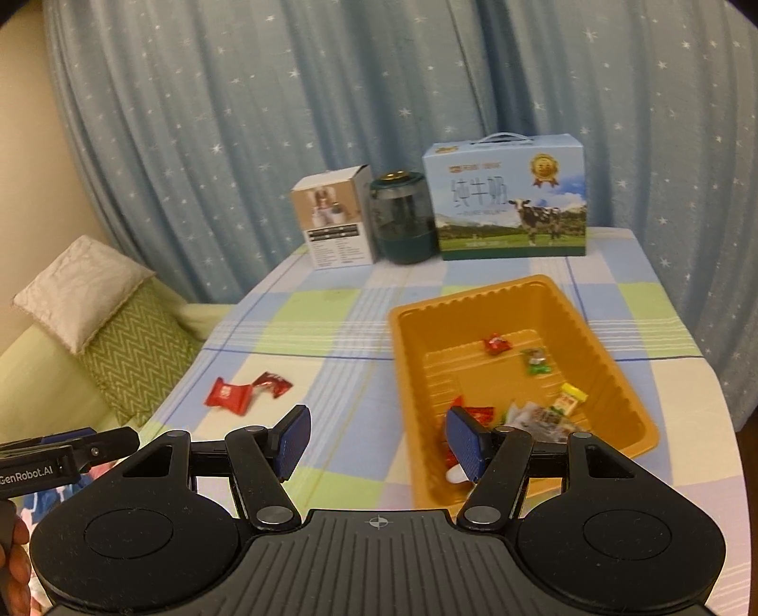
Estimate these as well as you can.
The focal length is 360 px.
**Question:** For the dark green jar, is its width over 60 mm? (Y/N)
**Answer:** Y

**Question:** I want the one farther from the camera, the red candy near (230, 396) or the dark green jar.
**Answer:** dark green jar

**Question:** I want to know how far the orange tray near (443, 362) is from the dark green jar near (401, 204). Answer in mm. Digits only.
**Answer:** 318

